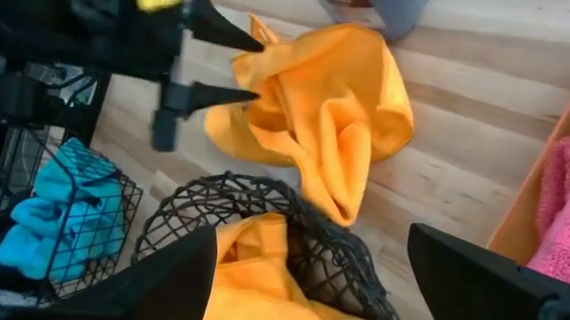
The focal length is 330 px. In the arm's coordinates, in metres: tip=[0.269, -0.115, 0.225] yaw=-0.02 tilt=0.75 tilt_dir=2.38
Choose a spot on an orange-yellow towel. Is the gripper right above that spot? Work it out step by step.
Orange-yellow towel: pixel (325, 122)
Spot straight below the gripper: (439, 228)
Offset right in the image ≈ -0.092 m
Offset up in the image ≈ 0.104 m
Image right, in the arm's axes = (cos(yaw), sin(yaw)) = (cos(-0.02), sin(-0.02)) = (1.000, -0.020)
Image up, in the arm's axes = (-sin(yaw), cos(yaw)) = (0.020, 1.000)
Move = offset right * image right + offset up * image up = -0.092 * (1.000, -0.020) + 0.104 * (0.020, 1.000) = (-0.090, 0.106) m
Target = tip + move = (0.269, -0.115) + (-0.090, 0.106) = (0.179, -0.009) m
Length of the move = sqrt((-0.090)^2 + 0.106^2) = 0.139 m
Lined up (within 0.02 m)? 0.139 >= 0.02, so no
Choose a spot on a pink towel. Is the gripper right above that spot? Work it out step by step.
Pink towel: pixel (567, 258)
Spot straight below the gripper: (439, 228)
Offset right in the image ≈ 0.084 m
Offset up in the image ≈ -0.017 m
Image right, in the arm's axes = (cos(yaw), sin(yaw)) = (cos(-0.02), sin(-0.02)) = (1.000, -0.020)
Image up, in the arm's axes = (-sin(yaw), cos(yaw)) = (0.020, 1.000)
Move = offset right * image right + offset up * image up = 0.084 * (1.000, -0.020) + (-0.017) * (0.020, 1.000) = (0.084, -0.019) m
Target = tip + move = (0.269, -0.115) + (0.084, -0.019) = (0.353, -0.134) m
Length of the move = sqrt(0.084^2 + (-0.019)^2) = 0.086 m
Lined up (within 0.02 m)? 0.086 >= 0.02, so no
